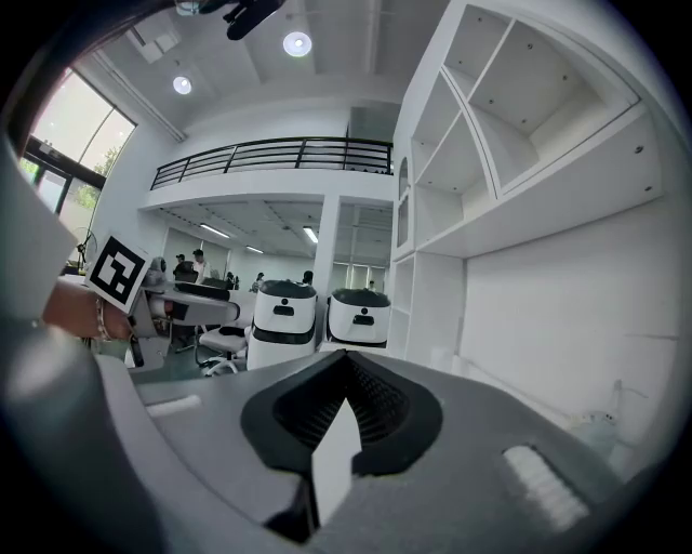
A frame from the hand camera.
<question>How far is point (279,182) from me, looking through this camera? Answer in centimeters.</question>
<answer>~215.6 centimeters</answer>
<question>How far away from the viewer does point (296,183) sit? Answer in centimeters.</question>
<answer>~214.8 centimeters</answer>
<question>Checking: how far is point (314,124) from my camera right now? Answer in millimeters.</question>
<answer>~2651 millimeters</answer>
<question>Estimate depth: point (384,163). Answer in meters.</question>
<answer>~2.401 meters</answer>
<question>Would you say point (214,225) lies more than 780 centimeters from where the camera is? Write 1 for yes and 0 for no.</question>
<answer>0</answer>
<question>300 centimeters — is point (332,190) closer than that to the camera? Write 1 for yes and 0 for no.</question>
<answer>1</answer>
